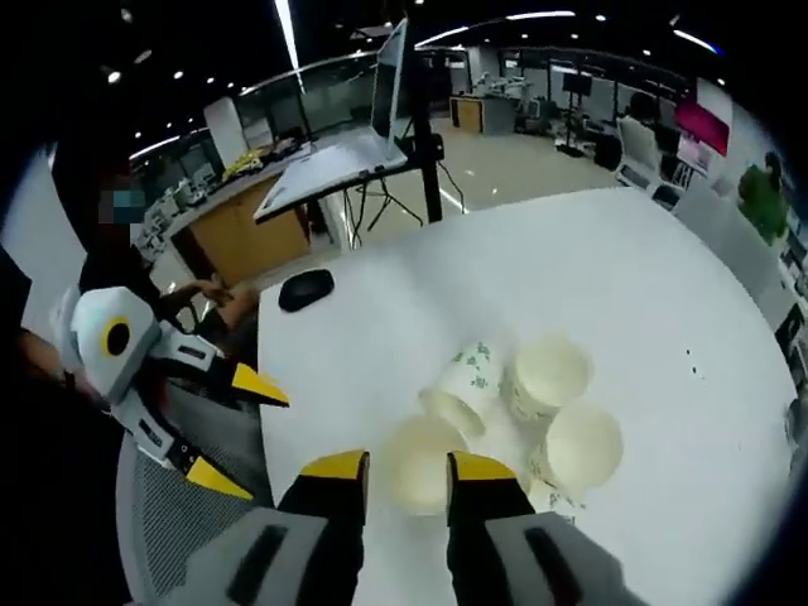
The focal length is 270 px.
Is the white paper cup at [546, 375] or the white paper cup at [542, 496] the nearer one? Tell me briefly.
I'd say the white paper cup at [542, 496].
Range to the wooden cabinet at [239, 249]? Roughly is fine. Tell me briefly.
Somewhere near 151 cm.
